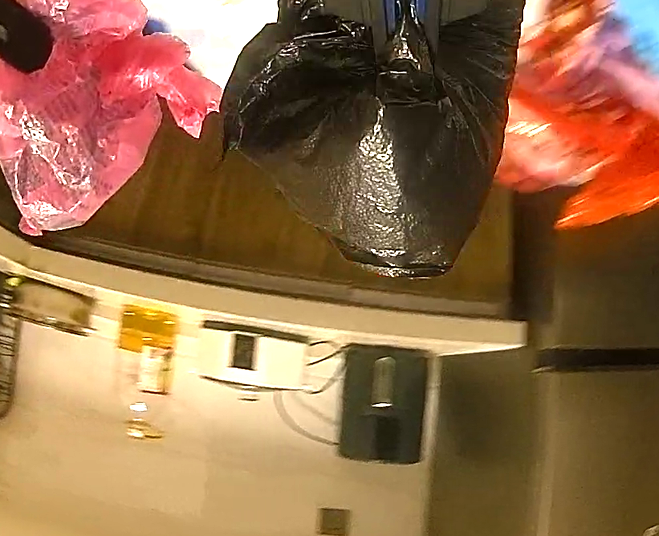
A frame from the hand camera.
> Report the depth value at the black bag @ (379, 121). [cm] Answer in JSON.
{"answer_cm": 11.0}
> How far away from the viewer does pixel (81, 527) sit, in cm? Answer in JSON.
{"answer_cm": 128.1}
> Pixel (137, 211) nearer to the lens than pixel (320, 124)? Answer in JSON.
{"answer": false}
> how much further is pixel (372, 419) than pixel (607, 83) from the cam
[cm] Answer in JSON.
{"answer_cm": 93.5}
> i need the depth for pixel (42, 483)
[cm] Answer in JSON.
{"answer_cm": 129.6}
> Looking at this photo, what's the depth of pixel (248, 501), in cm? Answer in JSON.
{"answer_cm": 134.9}
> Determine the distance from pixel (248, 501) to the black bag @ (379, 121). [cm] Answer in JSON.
{"answer_cm": 146.4}
